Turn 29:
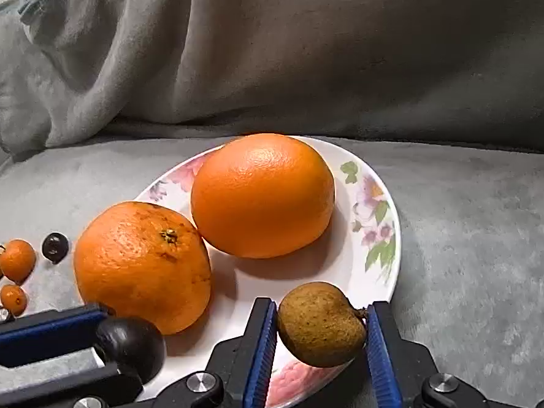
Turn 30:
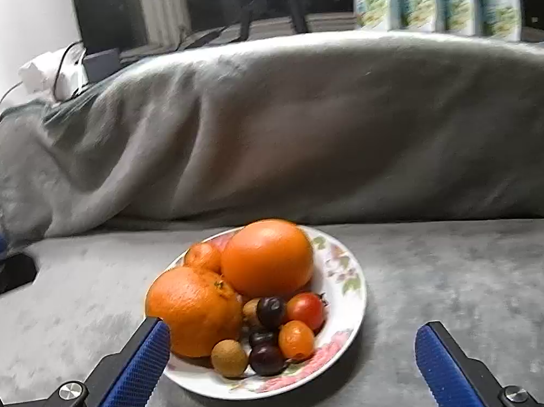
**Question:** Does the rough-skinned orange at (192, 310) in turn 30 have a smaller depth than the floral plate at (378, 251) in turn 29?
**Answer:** no

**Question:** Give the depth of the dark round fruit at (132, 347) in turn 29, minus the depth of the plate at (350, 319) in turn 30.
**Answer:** -0.118 metres

